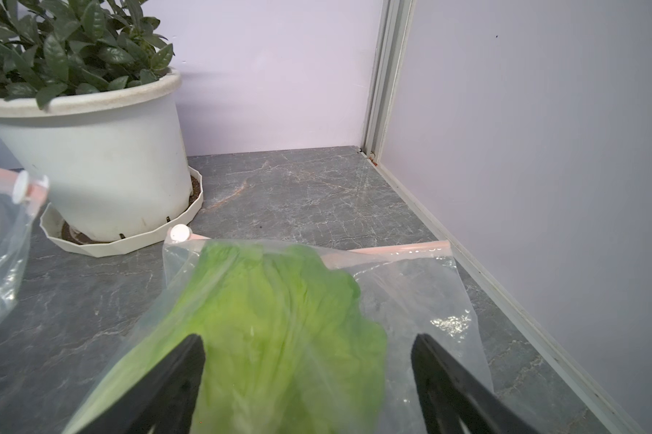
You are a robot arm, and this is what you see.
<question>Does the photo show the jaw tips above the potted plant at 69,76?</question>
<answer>No.</answer>
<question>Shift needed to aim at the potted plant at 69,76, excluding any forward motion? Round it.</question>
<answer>Just 18 cm to the left and 9 cm up.</answer>
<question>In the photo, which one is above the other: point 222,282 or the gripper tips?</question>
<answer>In the photo, point 222,282 is above the gripper tips.</answer>
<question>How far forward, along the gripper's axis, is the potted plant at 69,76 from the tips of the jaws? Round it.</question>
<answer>14 cm along the approach axis.</answer>
